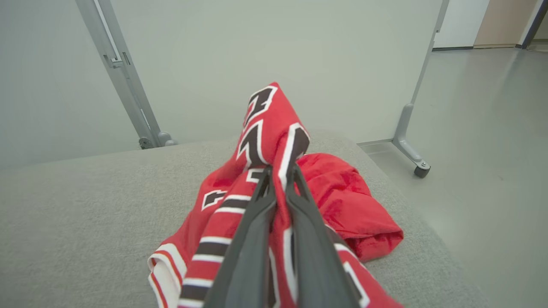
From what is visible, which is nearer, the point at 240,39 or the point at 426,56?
the point at 240,39

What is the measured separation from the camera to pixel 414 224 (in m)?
0.259

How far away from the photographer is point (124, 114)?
66.9 cm

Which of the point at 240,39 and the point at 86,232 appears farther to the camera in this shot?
the point at 240,39

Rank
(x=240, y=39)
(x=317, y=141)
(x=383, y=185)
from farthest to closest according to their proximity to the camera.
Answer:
(x=240, y=39) > (x=317, y=141) > (x=383, y=185)

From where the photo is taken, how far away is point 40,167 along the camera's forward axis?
361 mm

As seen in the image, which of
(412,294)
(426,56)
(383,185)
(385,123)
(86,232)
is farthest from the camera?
(385,123)

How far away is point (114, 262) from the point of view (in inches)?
8.72

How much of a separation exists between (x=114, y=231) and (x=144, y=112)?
1.772 feet

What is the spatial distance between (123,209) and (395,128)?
0.976 metres

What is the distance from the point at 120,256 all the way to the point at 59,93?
2.140ft

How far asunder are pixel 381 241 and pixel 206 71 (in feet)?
2.078

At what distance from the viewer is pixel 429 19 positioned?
663 mm

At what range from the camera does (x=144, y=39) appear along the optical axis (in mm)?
569

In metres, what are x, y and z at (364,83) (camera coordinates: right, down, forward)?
(0.328, -0.253, 0.758)

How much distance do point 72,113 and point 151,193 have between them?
1.912 feet

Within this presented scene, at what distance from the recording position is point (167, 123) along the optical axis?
72.3 cm

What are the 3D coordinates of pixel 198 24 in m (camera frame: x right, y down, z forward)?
(-0.205, -0.354, 0.571)

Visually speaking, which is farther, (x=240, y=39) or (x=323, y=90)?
(x=323, y=90)

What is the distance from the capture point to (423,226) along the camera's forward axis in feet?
0.839

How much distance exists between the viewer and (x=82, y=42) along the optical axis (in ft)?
1.768

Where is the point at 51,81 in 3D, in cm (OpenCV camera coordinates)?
(-63.2, -20.4, 56.9)

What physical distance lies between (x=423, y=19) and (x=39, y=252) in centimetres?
102.8
